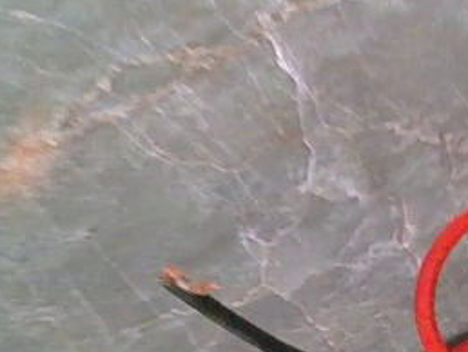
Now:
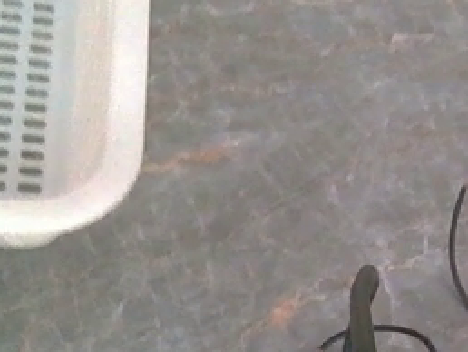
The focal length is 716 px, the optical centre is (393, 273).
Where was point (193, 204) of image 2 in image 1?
out of view
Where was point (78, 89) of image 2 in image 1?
out of view
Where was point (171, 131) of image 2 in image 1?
out of view
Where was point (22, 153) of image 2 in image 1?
out of view
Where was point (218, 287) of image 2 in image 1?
out of view
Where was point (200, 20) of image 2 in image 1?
out of view
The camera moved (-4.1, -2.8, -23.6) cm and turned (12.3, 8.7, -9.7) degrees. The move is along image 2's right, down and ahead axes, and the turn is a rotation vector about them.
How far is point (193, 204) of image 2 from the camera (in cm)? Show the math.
In image 1: out of view, so can't triangulate
Depth ≈ 38.6 cm
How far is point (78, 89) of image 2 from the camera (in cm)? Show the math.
In image 1: out of view, so can't triangulate
Depth ≈ 37.8 cm
